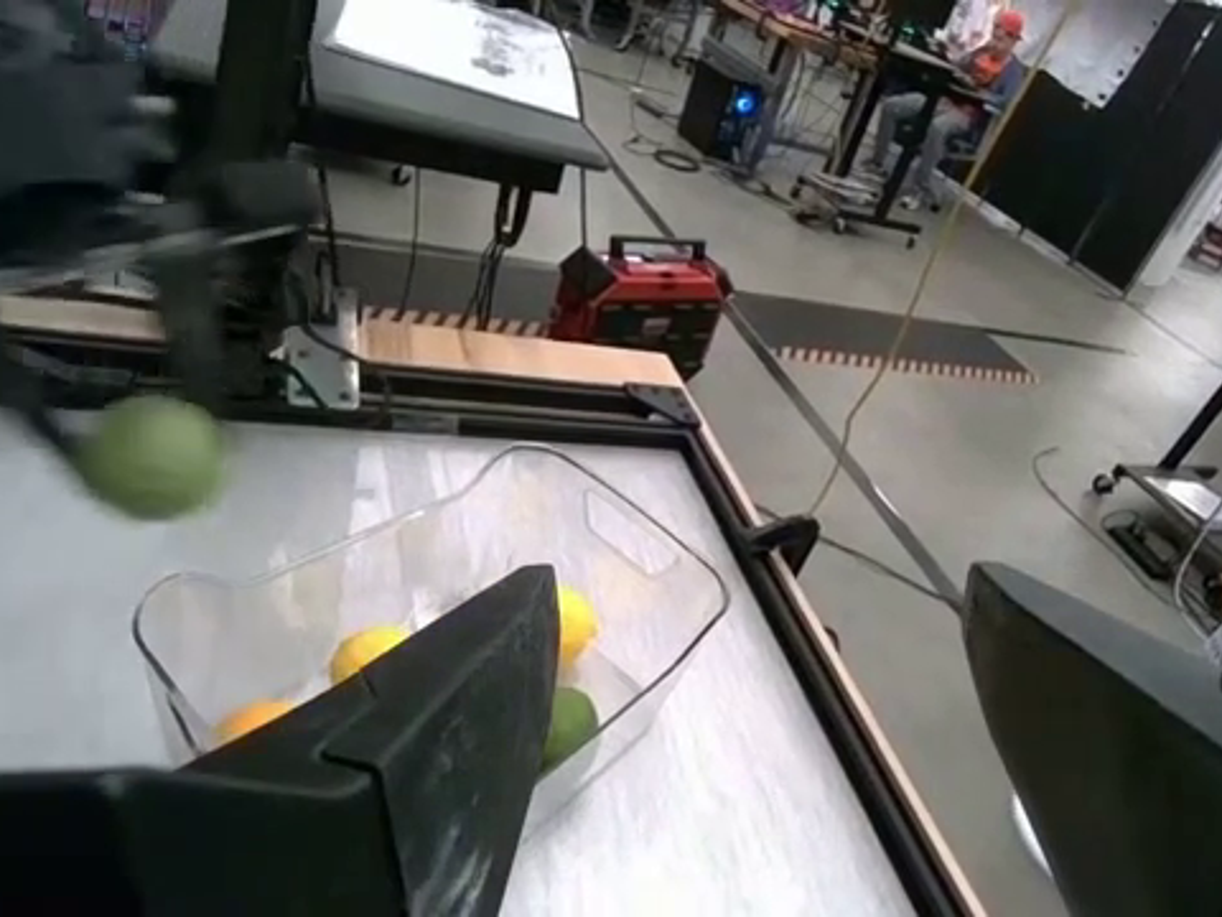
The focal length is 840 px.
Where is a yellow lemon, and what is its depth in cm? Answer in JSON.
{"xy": [581, 625], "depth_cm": 48.8}
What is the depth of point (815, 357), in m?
3.25
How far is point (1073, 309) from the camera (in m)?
5.05
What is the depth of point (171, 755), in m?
0.39
